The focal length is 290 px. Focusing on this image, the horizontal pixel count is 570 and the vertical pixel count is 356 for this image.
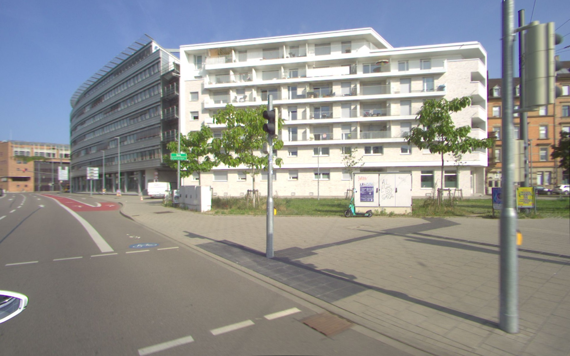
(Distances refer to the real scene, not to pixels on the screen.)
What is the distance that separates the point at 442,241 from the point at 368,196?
585cm

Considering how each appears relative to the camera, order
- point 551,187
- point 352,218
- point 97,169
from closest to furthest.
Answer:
point 352,218
point 551,187
point 97,169

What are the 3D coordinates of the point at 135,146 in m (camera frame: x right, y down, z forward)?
(-26.13, -6.14, 50.93)

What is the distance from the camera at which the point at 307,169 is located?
40.4 metres

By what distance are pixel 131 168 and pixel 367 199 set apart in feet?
165

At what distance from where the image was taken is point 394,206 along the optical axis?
13083 millimetres

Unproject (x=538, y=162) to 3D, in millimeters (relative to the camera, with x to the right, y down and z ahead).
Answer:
(42071, -3343, 48476)

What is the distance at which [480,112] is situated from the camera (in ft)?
119

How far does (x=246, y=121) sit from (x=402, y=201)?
8.55 meters

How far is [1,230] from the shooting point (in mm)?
10102

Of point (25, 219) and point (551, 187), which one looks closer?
point (25, 219)

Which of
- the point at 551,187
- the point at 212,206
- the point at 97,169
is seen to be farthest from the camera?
the point at 97,169

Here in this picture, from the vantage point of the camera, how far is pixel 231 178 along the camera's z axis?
42.3 m

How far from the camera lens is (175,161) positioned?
75.4 ft

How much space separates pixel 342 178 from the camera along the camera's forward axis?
3966 centimetres

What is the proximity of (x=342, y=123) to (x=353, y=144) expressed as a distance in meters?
3.17

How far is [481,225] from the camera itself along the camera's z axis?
10.4m

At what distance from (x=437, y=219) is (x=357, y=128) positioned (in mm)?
27913

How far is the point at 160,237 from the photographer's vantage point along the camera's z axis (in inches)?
358

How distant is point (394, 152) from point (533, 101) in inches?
1450

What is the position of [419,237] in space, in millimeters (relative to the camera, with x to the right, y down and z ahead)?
(3783, 1469, 8205)

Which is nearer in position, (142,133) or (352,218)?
(352,218)

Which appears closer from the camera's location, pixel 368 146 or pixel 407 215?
pixel 407 215
